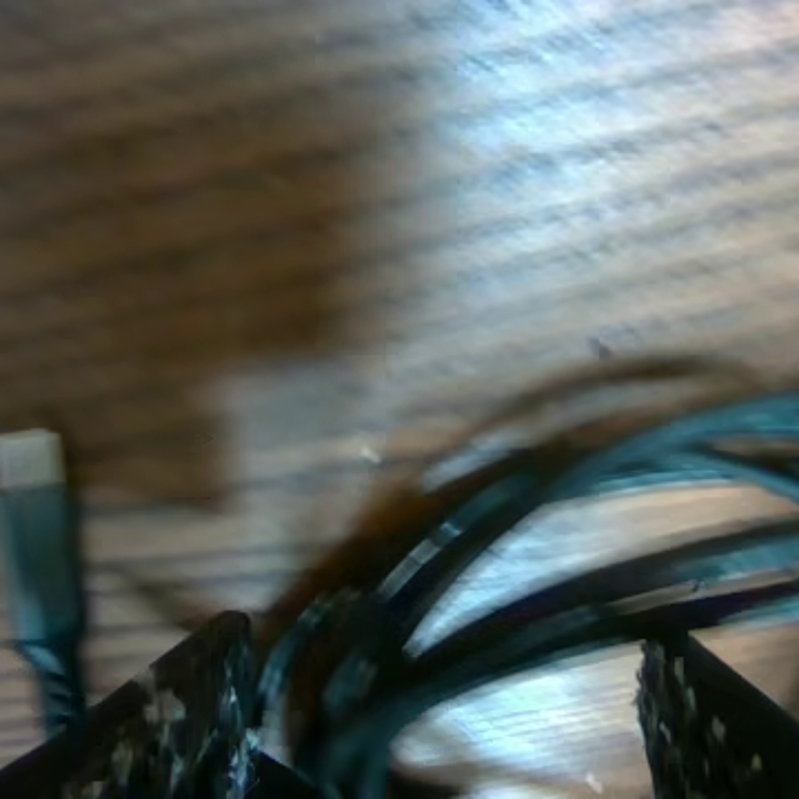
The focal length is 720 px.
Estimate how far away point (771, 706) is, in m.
0.071
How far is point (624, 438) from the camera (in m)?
0.117
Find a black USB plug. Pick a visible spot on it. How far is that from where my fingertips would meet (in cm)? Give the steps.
Where the fingertips would meet: at (452, 656), depth ≈ 9.5 cm
Black USB plug: at (36, 513), depth ≈ 10.3 cm
Forward = object depth - fingertip depth = 10.3 - 9.5 = 0.8 cm
Right of the fingertips ≈ -6.0 cm
Down from the fingertips ≈ -1.7 cm
Straight-line distance = √(forward² + right² + down²) = √(0.8² + (-6.0)² + (-1.7)²) = 6.3 cm
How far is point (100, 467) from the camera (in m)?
0.105
